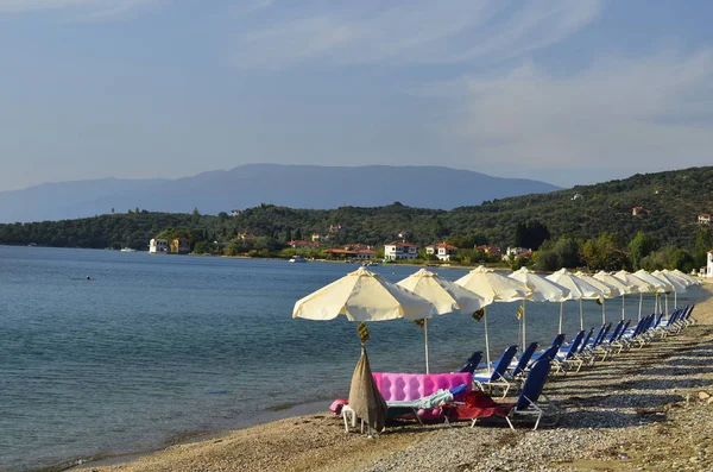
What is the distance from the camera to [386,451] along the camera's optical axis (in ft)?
29.1

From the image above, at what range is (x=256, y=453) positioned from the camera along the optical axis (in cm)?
941

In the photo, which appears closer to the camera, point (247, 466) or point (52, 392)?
point (247, 466)

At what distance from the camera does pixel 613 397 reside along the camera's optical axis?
37.4 ft

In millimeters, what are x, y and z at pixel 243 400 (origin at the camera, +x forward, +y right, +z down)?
(14391, -2119, 3062)

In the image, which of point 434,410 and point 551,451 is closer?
point 551,451

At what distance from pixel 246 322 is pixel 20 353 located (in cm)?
1192

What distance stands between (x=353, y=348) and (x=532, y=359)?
820 cm

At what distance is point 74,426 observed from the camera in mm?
12094

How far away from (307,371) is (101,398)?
5.10 m

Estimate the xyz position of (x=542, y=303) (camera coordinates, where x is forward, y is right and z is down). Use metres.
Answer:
(53.03, 12.80, 4.66)

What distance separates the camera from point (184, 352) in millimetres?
21656

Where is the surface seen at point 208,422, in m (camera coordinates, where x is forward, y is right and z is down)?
(12.41, -2.38, 3.00)

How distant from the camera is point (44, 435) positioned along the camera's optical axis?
11547 millimetres

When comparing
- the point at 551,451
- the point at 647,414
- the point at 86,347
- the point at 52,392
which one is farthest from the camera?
the point at 86,347

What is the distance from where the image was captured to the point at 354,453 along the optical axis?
8961mm

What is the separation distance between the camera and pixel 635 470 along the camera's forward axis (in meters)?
7.02

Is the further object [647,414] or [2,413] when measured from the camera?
[2,413]

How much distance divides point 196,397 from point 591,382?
23.7ft

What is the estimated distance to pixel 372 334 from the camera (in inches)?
1054

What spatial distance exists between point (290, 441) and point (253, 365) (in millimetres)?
9281

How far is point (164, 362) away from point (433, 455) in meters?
12.8

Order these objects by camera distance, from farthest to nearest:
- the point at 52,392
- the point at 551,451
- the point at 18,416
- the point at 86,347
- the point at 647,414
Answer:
1. the point at 86,347
2. the point at 52,392
3. the point at 18,416
4. the point at 647,414
5. the point at 551,451
